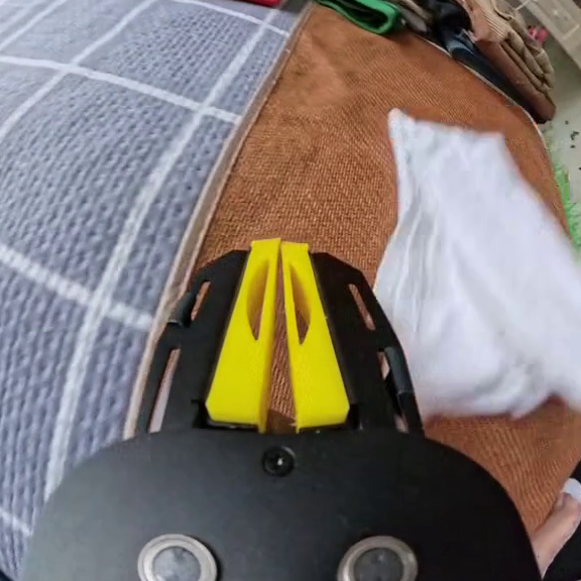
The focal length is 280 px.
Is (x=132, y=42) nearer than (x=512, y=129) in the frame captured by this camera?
Yes

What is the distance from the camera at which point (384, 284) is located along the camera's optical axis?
293 millimetres

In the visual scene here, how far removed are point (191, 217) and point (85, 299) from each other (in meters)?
0.12

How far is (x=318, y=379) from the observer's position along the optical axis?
2.94 inches

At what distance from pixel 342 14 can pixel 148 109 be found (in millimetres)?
473

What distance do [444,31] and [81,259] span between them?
3.001 feet

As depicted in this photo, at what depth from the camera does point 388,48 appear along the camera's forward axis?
0.42 meters

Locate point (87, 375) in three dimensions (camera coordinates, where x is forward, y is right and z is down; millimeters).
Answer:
(194, -164, 76)

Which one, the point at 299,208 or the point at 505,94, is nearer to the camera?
the point at 299,208

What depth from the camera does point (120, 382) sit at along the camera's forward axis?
202 millimetres

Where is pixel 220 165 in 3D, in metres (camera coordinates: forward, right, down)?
(0.265, -0.072, -0.126)

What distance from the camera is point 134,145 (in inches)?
9.47

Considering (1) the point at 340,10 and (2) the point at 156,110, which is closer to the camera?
(2) the point at 156,110

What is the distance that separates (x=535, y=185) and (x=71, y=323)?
0.86 meters

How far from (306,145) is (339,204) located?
0.08 meters

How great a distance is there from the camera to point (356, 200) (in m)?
0.31

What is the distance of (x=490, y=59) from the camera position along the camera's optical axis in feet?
1.52

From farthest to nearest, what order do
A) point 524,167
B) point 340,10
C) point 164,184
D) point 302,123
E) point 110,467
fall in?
point 524,167, point 340,10, point 302,123, point 164,184, point 110,467

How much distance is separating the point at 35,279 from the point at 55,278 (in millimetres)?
21

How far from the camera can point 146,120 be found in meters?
0.25

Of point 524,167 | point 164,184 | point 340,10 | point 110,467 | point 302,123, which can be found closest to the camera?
point 110,467

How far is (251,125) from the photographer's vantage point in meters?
0.29

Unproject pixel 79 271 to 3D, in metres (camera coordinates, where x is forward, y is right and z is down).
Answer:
(0.206, -0.183, -0.010)
